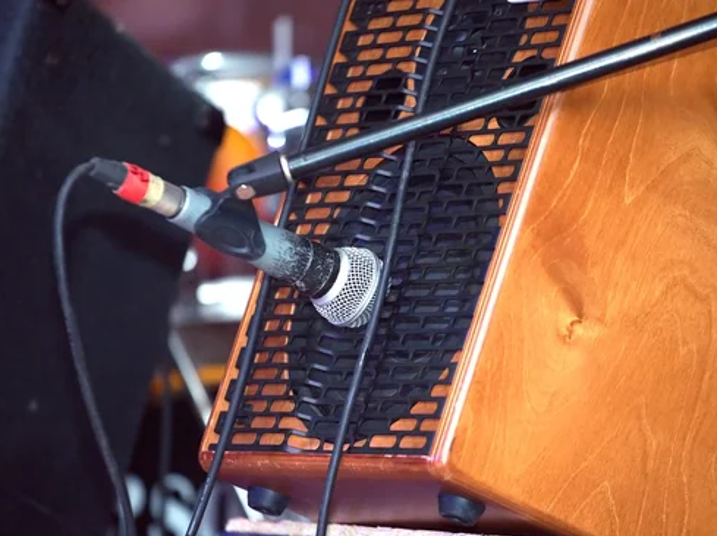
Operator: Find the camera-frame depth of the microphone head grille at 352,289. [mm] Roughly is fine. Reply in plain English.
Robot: Close to 1090 millimeters.
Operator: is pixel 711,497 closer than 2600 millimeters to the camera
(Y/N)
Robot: Y
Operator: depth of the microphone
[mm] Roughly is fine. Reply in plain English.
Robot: Roughly 1048 millimeters from the viewpoint.
